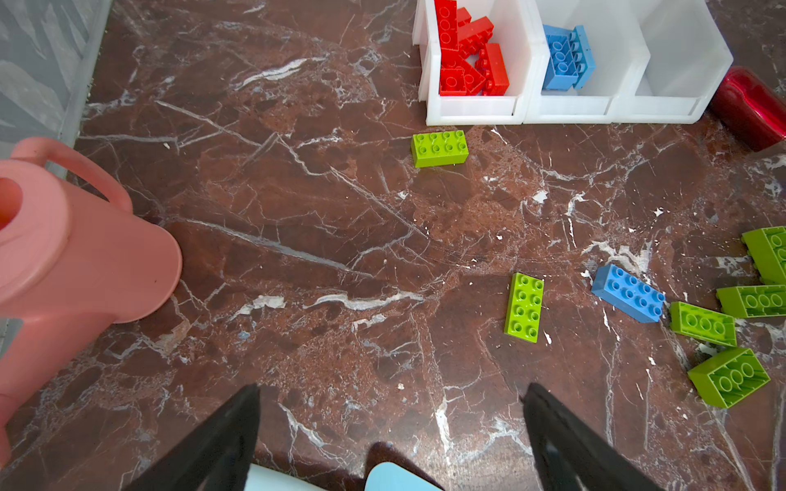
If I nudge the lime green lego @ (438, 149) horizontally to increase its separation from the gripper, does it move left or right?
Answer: Right
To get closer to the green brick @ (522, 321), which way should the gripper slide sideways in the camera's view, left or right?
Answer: Right
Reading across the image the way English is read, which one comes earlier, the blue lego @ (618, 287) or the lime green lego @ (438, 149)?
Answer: The lime green lego
